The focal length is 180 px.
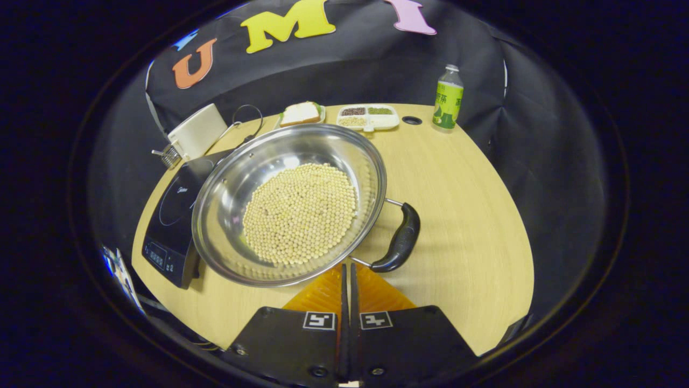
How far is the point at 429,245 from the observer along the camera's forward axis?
8.06 inches

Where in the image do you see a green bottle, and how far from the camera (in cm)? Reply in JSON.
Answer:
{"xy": [448, 98], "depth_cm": 27.8}

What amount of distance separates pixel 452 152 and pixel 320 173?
287 mm

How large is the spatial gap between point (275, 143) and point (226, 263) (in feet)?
0.81

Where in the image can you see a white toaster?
[196, 132]

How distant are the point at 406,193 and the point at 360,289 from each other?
7.90 inches

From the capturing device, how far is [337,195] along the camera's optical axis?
0.26 m

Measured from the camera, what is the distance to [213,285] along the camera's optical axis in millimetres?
189

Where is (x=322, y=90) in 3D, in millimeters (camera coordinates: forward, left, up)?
(561, 94, 488)

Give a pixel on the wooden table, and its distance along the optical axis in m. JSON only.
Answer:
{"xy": [473, 215], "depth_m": 0.219}

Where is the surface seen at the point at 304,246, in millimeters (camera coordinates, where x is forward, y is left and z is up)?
(219, 55, -73)

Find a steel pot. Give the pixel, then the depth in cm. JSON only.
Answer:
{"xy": [226, 215], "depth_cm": 24.6}

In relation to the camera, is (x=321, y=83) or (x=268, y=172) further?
(x=321, y=83)

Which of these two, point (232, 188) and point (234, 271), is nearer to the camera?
point (234, 271)

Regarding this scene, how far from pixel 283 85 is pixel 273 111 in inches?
5.81

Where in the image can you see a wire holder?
[168, 156]

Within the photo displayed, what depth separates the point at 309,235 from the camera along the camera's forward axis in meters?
0.23

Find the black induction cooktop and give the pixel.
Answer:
(167, 215)

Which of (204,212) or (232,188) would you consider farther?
(232,188)

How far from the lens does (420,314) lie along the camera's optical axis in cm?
6.0

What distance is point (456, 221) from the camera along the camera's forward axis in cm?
21.9

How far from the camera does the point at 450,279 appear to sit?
0.17 metres

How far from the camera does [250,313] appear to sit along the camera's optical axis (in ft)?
0.54
